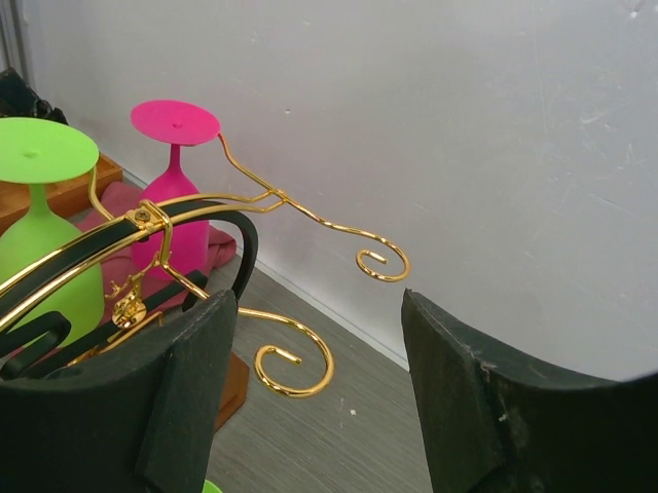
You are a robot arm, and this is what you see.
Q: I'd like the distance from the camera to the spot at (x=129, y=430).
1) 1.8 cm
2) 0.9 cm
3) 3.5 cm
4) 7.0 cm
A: 4
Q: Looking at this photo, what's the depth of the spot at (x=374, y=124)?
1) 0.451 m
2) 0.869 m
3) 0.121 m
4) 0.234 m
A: 1
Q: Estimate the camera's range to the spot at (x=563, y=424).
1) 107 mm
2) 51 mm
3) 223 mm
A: 2
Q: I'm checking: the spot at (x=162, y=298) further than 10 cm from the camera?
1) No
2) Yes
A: 2
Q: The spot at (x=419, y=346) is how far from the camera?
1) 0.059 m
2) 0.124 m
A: 2
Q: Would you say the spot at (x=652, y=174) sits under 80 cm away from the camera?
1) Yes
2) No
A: 1
